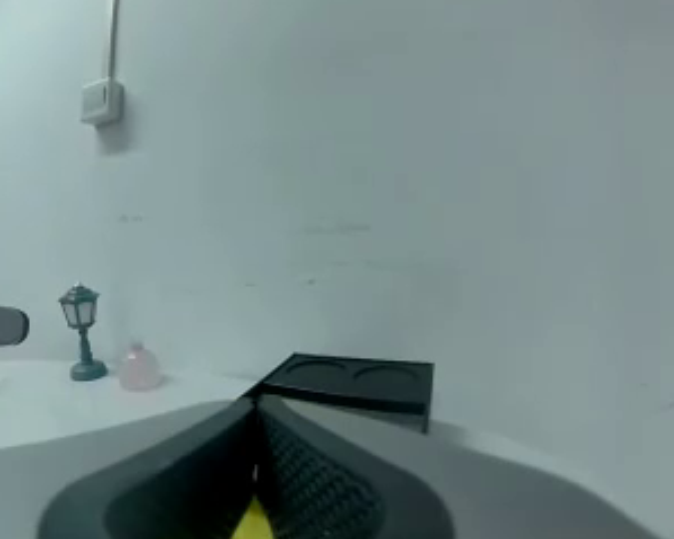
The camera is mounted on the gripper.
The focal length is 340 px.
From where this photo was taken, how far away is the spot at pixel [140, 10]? 553 mm.
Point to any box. [350, 384]
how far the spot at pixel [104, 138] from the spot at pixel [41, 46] 455 mm.
